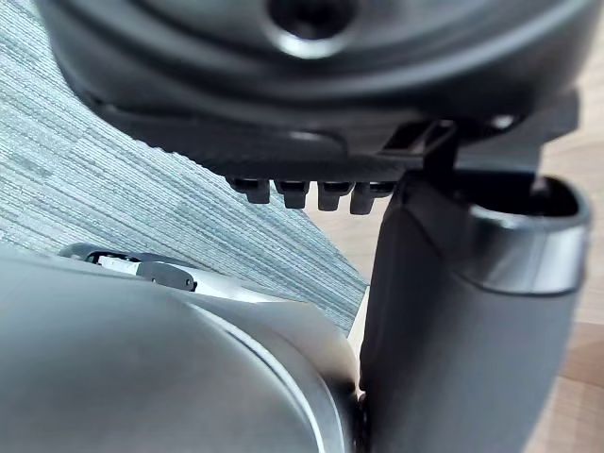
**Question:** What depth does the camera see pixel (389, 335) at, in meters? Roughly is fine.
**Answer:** 0.05 meters.

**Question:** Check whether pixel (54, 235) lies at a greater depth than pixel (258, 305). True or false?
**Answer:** True.

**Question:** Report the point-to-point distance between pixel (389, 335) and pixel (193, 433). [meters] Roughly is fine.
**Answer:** 0.04 meters.

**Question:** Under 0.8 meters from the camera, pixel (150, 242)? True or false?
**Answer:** True.

